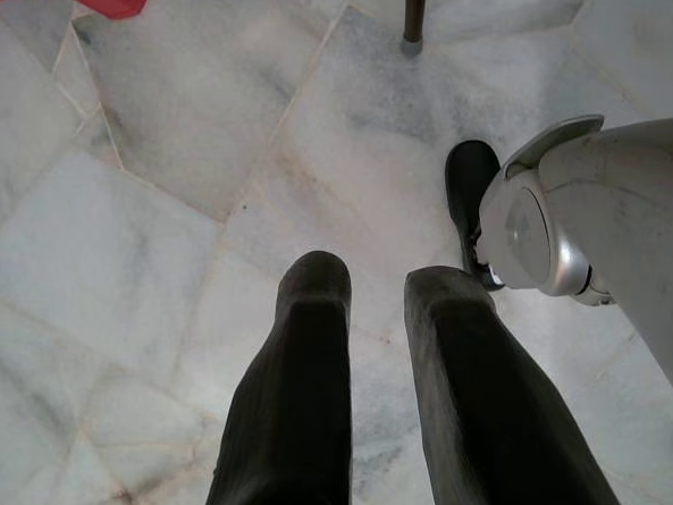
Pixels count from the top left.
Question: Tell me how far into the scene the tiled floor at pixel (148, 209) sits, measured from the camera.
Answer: Roughly 66.9 cm.

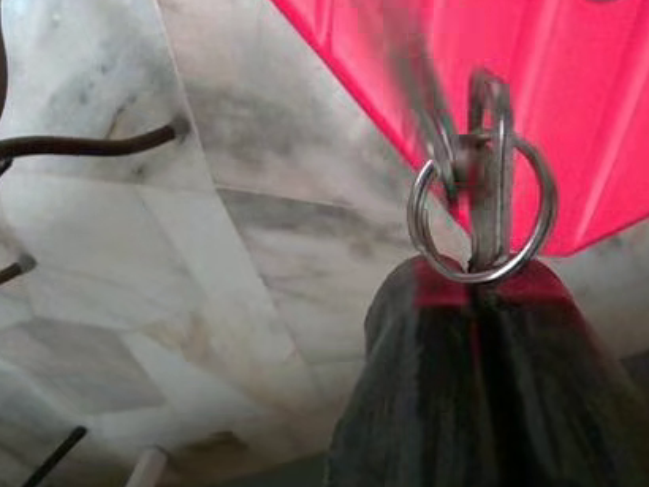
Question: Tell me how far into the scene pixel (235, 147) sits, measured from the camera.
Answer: Roughly 87.3 cm.

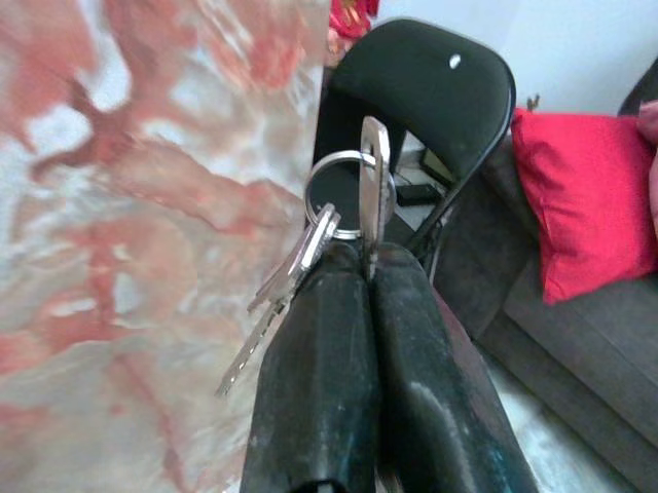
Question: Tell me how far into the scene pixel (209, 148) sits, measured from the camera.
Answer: Roughly 26.0 cm.

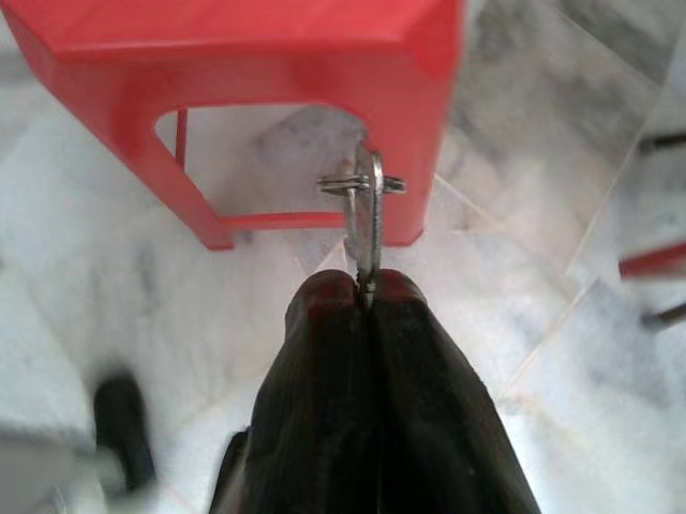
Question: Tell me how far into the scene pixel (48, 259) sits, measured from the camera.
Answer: Roughly 66.8 cm.

